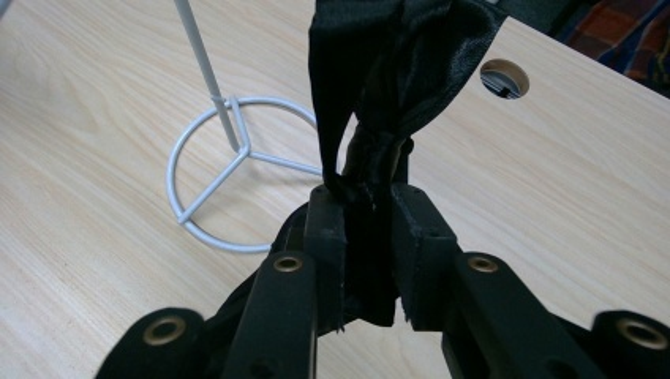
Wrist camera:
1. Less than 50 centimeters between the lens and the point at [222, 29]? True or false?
true
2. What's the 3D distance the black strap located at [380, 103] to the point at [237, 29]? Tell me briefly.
Roughly 30.9 centimeters.
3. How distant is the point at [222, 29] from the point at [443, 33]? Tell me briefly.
Somewhere around 32.0 centimeters.
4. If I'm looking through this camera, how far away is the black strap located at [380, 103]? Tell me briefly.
It's roughly 8.3 centimeters from the lens.
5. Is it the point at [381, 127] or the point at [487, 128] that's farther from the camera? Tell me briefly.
The point at [487, 128] is further away.
